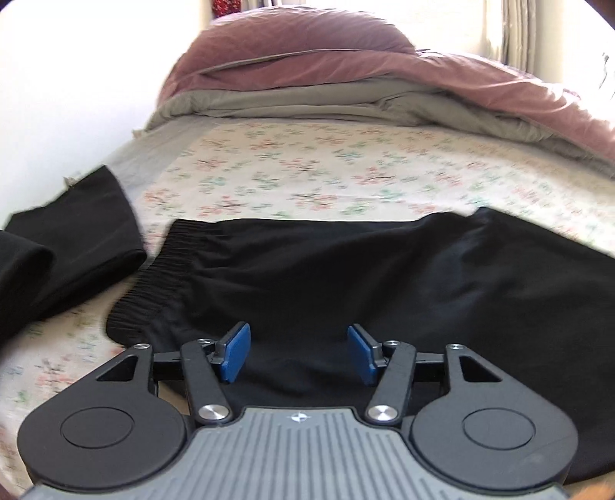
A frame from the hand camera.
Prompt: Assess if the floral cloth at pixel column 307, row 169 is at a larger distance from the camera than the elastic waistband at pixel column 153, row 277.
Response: Yep.

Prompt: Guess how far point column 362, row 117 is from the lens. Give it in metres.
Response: Approx. 0.553 metres.

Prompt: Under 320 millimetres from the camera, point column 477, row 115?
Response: Nope.

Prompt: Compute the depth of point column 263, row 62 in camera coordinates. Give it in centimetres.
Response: Approx. 57.9 centimetres.

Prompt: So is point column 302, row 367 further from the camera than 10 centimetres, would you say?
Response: Yep.

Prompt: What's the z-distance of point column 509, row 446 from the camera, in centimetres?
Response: Approx. 4.0 centimetres.

